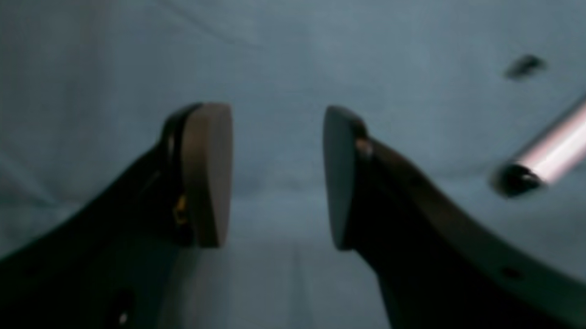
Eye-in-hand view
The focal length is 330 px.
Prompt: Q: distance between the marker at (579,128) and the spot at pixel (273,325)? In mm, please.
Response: The spot at pixel (273,325) lies at a distance from the marker at (579,128) of about 206 mm.

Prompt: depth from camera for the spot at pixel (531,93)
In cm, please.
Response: In camera coordinates, the spot at pixel (531,93) has a depth of 20.8 cm.

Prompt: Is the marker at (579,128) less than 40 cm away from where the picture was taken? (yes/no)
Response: Yes.

